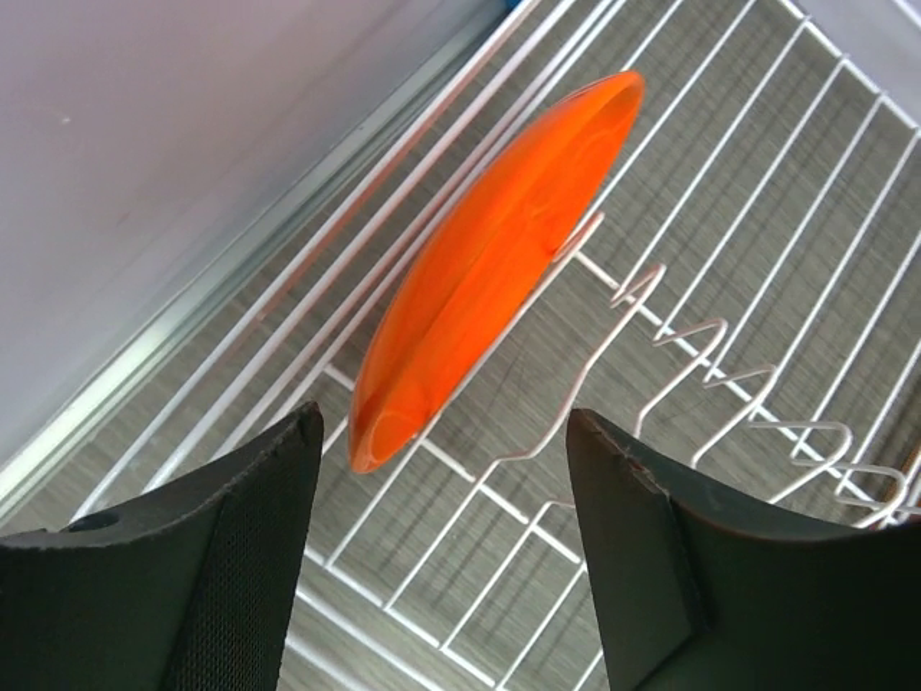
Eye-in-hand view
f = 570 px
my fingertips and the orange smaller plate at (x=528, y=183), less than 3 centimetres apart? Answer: no
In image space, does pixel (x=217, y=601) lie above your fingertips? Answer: no
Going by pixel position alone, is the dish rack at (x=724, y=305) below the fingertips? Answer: no
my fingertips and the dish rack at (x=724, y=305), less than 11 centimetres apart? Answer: no
